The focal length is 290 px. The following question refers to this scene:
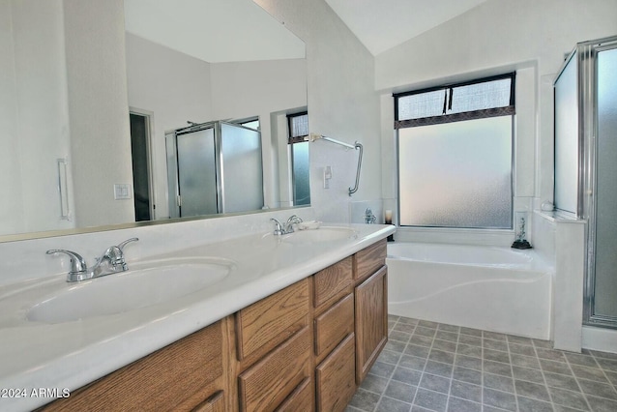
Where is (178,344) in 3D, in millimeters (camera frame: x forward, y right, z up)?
(540, -241, -258)

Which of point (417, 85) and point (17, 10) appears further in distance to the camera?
point (417, 85)

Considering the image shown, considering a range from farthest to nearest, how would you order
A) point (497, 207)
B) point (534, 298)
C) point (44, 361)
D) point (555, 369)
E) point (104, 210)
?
1. point (497, 207)
2. point (534, 298)
3. point (555, 369)
4. point (104, 210)
5. point (44, 361)

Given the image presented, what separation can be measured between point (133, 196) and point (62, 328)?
25.9 inches

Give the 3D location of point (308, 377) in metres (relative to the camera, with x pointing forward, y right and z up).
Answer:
(0.98, 0.00, -0.58)

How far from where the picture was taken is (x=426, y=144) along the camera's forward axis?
3338 mm

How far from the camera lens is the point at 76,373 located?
0.38 m

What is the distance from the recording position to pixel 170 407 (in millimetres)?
533

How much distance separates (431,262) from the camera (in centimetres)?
240

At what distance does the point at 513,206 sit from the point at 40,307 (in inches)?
137

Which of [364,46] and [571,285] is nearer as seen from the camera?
[571,285]

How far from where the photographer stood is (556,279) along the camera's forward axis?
193 centimetres

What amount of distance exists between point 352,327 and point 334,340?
0.20 metres

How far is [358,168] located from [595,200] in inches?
64.6

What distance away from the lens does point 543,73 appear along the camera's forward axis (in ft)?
8.46

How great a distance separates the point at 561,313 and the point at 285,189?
1.99 metres

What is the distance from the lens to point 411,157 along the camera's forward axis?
11.2 feet

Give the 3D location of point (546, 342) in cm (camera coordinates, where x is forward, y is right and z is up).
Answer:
(201, 164, -94)

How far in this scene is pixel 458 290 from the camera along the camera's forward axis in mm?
2302

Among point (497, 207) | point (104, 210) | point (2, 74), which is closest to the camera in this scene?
point (2, 74)

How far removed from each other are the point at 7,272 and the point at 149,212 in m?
0.41

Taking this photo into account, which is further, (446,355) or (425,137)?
(425,137)

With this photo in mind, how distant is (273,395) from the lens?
800mm
